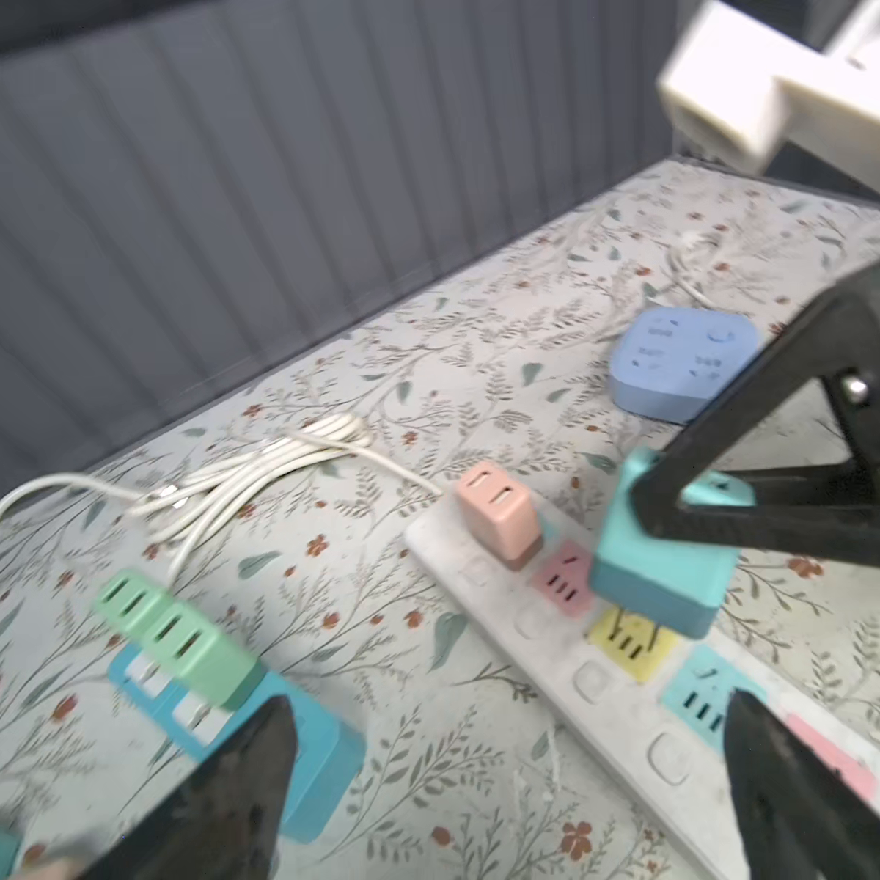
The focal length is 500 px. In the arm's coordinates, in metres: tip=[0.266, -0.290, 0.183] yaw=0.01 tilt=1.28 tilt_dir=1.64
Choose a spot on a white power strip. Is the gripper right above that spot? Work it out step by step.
White power strip: at (656, 749)
Going straight down, the gripper lands at: (581, 875)
Offset right in the image: about 0.038 m
Offset up in the image: about 0.033 m
Image right, in the arm's axes = (cos(yaw), sin(yaw)) = (cos(0.01), sin(0.01)) = (1.000, 0.010)
Image up, in the arm's axes = (-sin(yaw), cos(yaw)) = (-0.010, 1.000)
Move = offset right * image right + offset up * image up = 0.038 * (1.000, 0.010) + 0.033 * (-0.010, 1.000) = (0.038, 0.033) m
Goal = tip + move = (0.266, -0.290) + (0.038, 0.033) = (0.304, -0.257) m
Distance to move = sqrt(0.038^2 + 0.033^2) = 0.050 m
Lined up (within 0.02 m)? 0.050 >= 0.02, so no
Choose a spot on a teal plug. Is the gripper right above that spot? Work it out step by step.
Teal plug: at (666, 578)
Going straight down, the gripper lands at: (581, 875)
Offset right in the image: about 0.042 m
Offset up in the image: about 0.049 m
Image right, in the arm's axes = (cos(yaw), sin(yaw)) = (cos(0.01), sin(0.01)) = (1.000, 0.010)
Image up, in the arm's axes = (-sin(yaw), cos(yaw)) = (-0.010, 1.000)
Move = offset right * image right + offset up * image up = 0.042 * (1.000, 0.010) + 0.049 * (-0.010, 1.000) = (0.042, 0.049) m
Goal = tip + move = (0.266, -0.290) + (0.042, 0.049) = (0.308, -0.241) m
Distance to move = sqrt(0.042^2 + 0.049^2) = 0.065 m
Lined up (within 0.02 m)? 0.065 >= 0.02, so no
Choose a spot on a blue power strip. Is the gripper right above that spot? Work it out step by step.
Blue power strip: at (328, 743)
Going straight down, the gripper lands at: (581, 875)
Offset right in the image: about -0.113 m
Offset up in the image: about 0.045 m
Image right, in the arm's axes = (cos(yaw), sin(yaw)) = (cos(0.01), sin(0.01)) = (1.000, 0.010)
Image up, in the arm's axes = (-sin(yaw), cos(yaw)) = (-0.010, 1.000)
Move = offset right * image right + offset up * image up = -0.113 * (1.000, 0.010) + 0.045 * (-0.010, 1.000) = (-0.113, 0.044) m
Goal = tip + move = (0.266, -0.290) + (-0.113, 0.044) = (0.153, -0.246) m
Distance to move = sqrt((-0.113)^2 + 0.044^2) = 0.121 m
Lined up (within 0.02 m)? 0.121 >= 0.02, so no
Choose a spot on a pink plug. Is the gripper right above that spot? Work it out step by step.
Pink plug: at (495, 499)
Going straight down, the gripper lands at: (581, 875)
Offset right in the image: about -0.023 m
Offset up in the image: about 0.131 m
Image right, in the arm's axes = (cos(yaw), sin(yaw)) = (cos(0.01), sin(0.01)) = (1.000, 0.010)
Image up, in the arm's axes = (-sin(yaw), cos(yaw)) = (-0.010, 1.000)
Move = offset right * image right + offset up * image up = -0.023 * (1.000, 0.010) + 0.131 * (-0.010, 1.000) = (-0.024, 0.131) m
Goal = tip + move = (0.266, -0.290) + (-0.024, 0.131) = (0.242, -0.159) m
Distance to move = sqrt((-0.024)^2 + 0.131^2) = 0.133 m
Lined up (within 0.02 m)? 0.133 >= 0.02, so no
